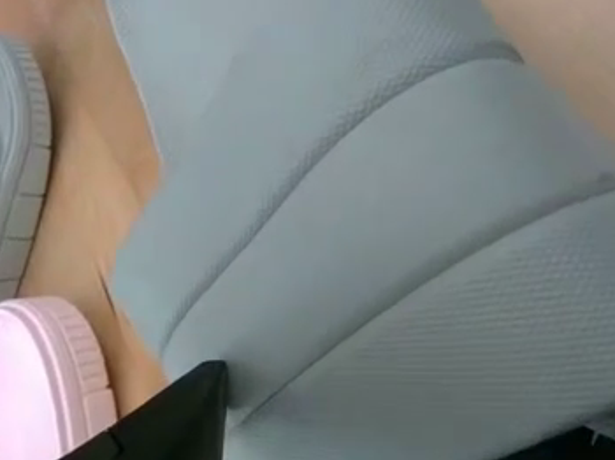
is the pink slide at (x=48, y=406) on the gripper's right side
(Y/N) N
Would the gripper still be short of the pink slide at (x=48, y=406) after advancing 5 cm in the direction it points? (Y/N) Y
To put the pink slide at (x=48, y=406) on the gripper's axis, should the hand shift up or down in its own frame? down
